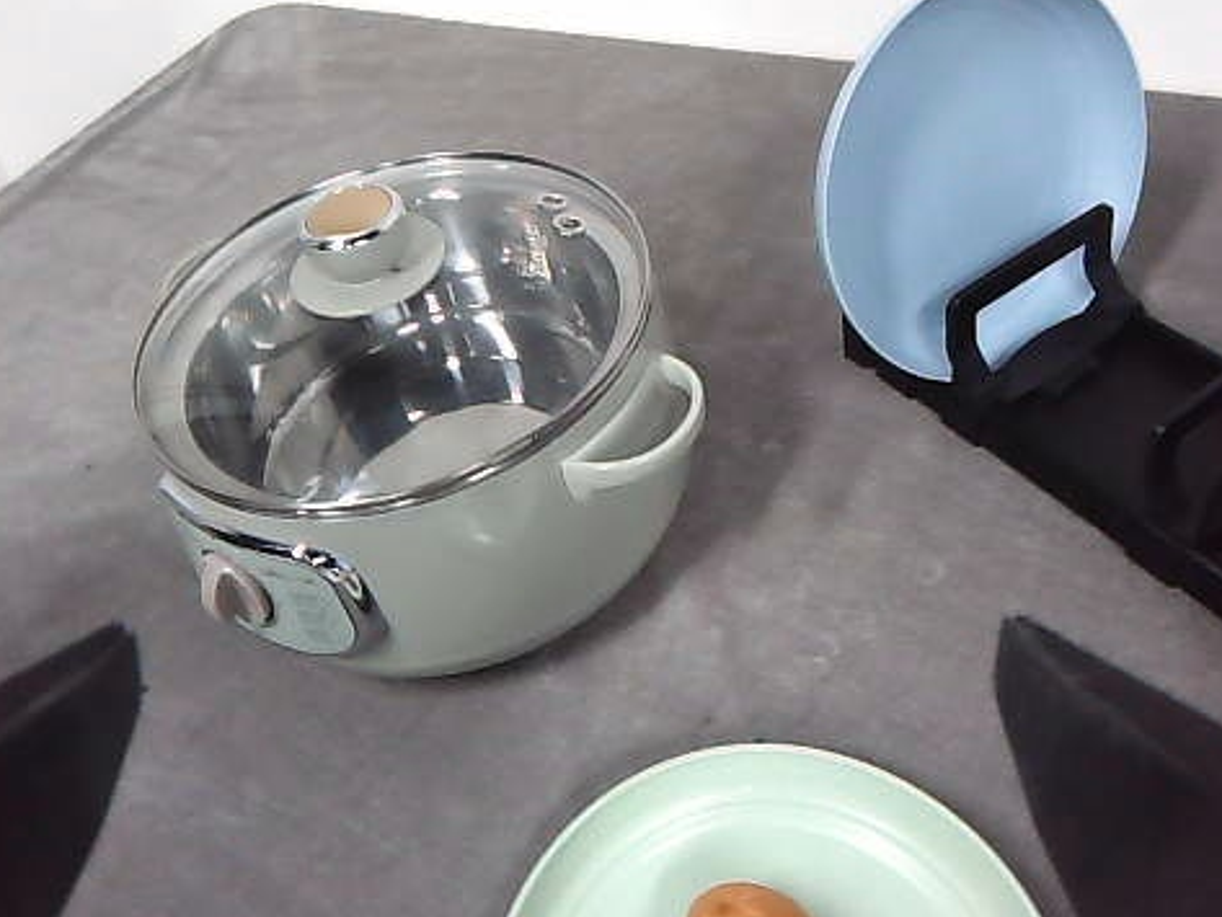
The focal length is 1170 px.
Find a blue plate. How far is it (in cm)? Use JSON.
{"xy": [990, 117], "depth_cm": 58.7}
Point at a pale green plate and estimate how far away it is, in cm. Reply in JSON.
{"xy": [921, 913], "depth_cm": 42.9}
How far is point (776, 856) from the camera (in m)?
0.452
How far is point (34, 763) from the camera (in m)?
0.096
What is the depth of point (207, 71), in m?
1.050
